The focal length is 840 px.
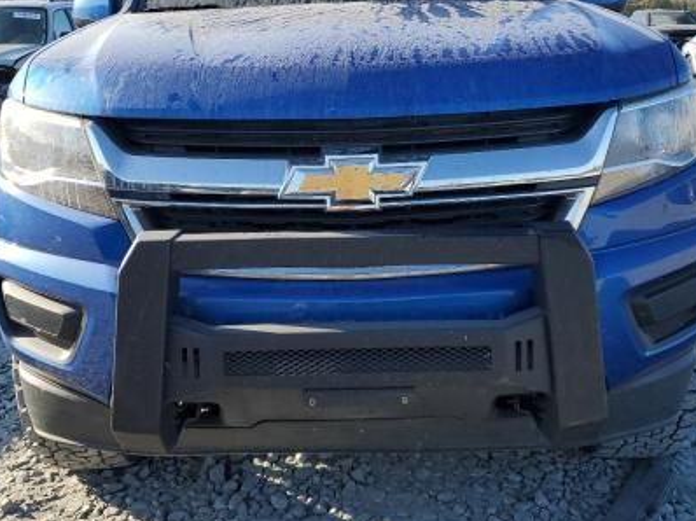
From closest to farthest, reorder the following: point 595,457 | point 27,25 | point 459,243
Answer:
point 459,243 → point 595,457 → point 27,25

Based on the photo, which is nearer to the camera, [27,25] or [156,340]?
[156,340]

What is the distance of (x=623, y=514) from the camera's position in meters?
2.47

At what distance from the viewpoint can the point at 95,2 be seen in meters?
3.56

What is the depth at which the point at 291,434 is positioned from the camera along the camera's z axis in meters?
2.02

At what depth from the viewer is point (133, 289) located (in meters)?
1.90

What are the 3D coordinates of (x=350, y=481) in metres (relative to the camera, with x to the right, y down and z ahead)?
(0.01, 0.70, 2.70)

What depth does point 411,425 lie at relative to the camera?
2.00 m

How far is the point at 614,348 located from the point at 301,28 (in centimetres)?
119

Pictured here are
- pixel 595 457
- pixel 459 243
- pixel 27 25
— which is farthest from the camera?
pixel 27 25

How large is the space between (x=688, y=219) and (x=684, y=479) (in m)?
0.97

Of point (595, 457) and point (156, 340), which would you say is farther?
point (595, 457)

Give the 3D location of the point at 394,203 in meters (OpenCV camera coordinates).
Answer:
(0.11, -0.13, 1.93)

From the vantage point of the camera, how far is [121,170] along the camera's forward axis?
1.99 meters

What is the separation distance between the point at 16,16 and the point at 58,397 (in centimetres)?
971

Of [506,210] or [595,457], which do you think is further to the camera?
[595,457]

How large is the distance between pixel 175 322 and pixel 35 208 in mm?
514

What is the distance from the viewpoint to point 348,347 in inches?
74.4

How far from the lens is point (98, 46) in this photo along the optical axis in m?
2.31

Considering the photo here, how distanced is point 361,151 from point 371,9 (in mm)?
873

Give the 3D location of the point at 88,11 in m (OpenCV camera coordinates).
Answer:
(-1.11, -1.06, 3.54)

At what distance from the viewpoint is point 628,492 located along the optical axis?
8.45ft

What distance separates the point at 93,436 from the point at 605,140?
4.78ft
